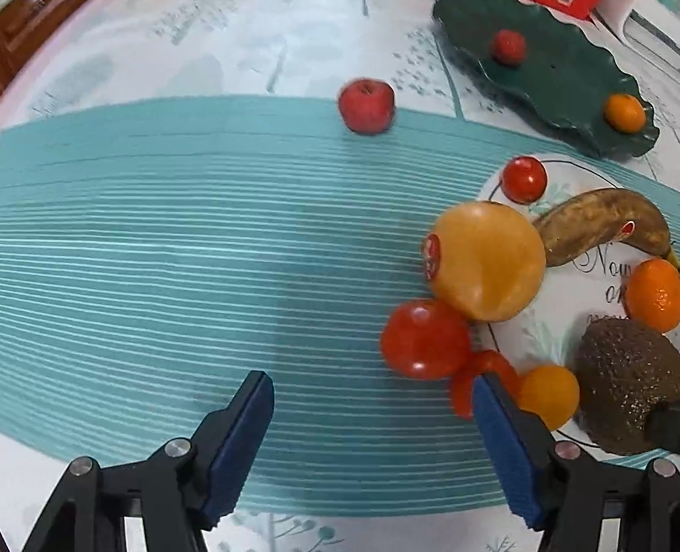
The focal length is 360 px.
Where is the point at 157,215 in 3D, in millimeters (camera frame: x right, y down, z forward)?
(-98, -33, 173)

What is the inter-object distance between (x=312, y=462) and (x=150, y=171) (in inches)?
6.95

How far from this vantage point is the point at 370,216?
179mm

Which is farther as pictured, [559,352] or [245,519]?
[559,352]

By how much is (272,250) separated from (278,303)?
2.6 cm

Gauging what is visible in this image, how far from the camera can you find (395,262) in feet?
0.561

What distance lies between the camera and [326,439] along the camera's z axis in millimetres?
139

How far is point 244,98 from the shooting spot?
0.207 metres

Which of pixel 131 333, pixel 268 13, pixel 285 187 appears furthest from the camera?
pixel 268 13

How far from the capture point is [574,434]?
0.467ft

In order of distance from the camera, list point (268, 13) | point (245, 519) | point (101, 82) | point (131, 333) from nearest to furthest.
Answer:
point (245, 519), point (131, 333), point (101, 82), point (268, 13)

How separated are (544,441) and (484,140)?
0.193 meters

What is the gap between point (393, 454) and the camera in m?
0.138

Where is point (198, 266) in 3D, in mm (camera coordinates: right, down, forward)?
(-68, -5, 163)

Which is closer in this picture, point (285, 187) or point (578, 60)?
point (285, 187)

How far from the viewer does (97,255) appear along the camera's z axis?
16.1cm

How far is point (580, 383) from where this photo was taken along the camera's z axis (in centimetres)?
13.1

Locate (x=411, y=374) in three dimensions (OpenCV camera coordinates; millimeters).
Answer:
(27, 38, 133)

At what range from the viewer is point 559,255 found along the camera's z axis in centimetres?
15.7

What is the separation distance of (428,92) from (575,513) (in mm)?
248

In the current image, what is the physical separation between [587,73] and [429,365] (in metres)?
0.354

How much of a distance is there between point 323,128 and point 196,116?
0.083 m

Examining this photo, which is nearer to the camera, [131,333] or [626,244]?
[131,333]
